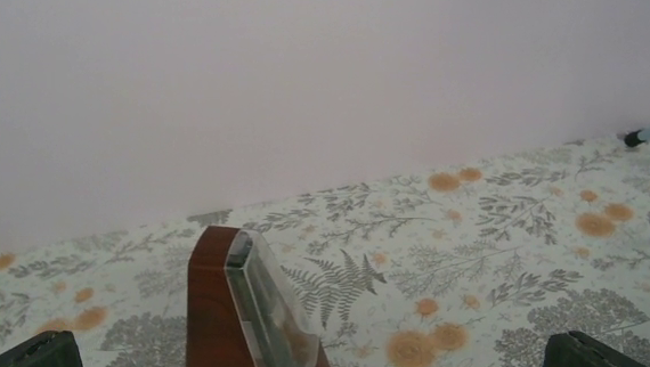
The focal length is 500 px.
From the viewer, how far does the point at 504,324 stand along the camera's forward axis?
47.8cm

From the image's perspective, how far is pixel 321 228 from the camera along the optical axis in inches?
23.76

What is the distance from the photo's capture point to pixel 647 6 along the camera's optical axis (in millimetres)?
612

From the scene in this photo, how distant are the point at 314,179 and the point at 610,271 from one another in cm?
34.9

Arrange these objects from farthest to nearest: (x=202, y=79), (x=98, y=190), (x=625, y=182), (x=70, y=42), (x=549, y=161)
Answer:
(x=549, y=161), (x=625, y=182), (x=98, y=190), (x=202, y=79), (x=70, y=42)

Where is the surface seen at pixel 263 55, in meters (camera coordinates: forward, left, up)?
(0.537, 0.067, 0.140)

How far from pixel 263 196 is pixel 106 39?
0.880 feet

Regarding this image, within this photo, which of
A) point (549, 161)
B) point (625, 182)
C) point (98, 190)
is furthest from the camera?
point (549, 161)

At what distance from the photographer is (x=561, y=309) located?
1.597 ft

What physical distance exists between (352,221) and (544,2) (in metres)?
0.340

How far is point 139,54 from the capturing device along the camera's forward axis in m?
0.504

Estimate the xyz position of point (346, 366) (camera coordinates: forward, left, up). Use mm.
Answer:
(451, -19, -167)

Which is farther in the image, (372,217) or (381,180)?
(381,180)

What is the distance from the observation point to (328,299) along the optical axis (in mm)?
514

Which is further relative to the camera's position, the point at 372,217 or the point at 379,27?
the point at 372,217

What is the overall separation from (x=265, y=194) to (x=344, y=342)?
0.243 meters

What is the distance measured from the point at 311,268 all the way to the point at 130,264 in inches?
8.51

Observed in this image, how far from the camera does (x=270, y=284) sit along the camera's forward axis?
0.322 m

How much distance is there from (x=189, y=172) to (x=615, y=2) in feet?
1.810

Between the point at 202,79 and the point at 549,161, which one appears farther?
the point at 549,161

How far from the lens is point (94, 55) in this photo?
495mm

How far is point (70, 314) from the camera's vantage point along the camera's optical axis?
1.699ft

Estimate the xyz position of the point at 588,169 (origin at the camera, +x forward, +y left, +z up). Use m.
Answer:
(0.662, -0.347, 0.019)
